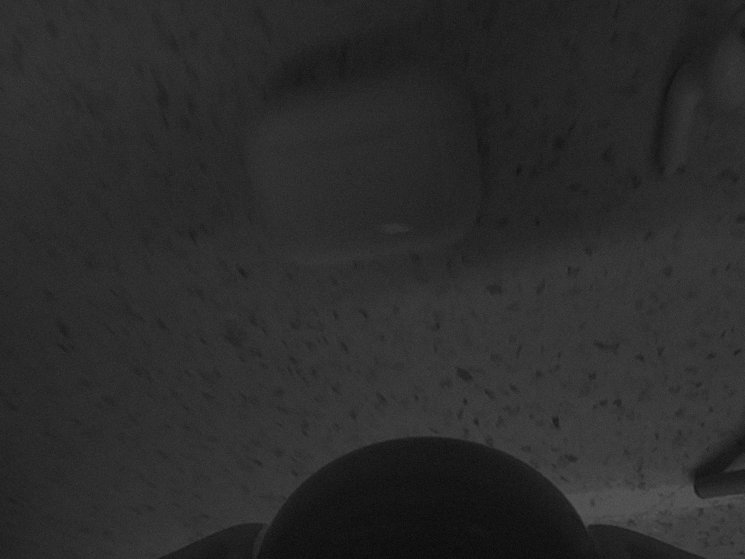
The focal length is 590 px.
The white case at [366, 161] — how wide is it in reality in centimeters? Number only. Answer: 5.8
